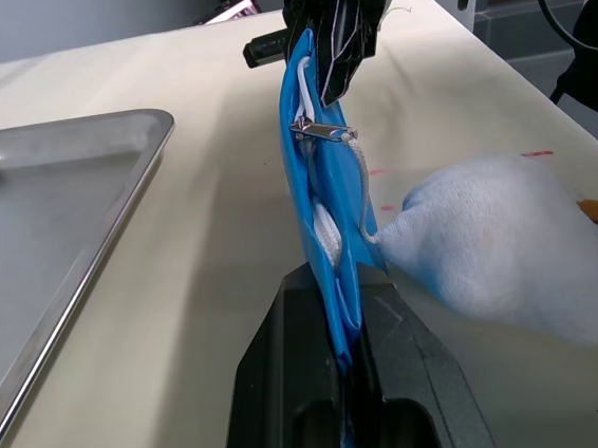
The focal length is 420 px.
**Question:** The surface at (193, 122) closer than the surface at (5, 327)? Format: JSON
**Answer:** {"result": false}

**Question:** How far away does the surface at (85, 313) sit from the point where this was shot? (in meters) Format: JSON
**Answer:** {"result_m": 0.196}

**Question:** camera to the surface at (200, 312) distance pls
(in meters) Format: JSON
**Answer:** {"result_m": 0.183}

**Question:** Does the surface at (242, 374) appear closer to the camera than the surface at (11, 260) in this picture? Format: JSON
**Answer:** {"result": true}

